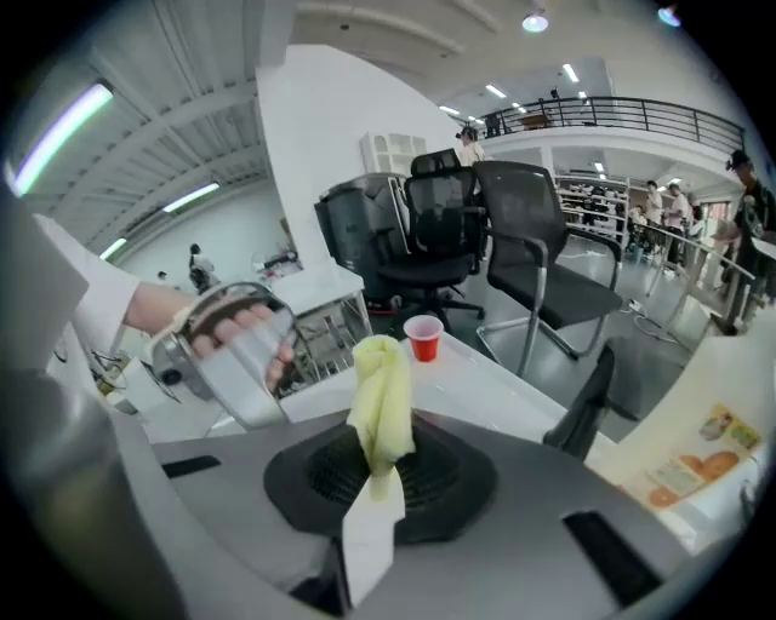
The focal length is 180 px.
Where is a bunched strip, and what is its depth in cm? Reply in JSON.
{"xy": [382, 406], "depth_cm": 8.6}
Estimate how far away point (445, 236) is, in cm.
112.4
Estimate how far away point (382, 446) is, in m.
0.076
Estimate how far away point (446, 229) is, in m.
1.102
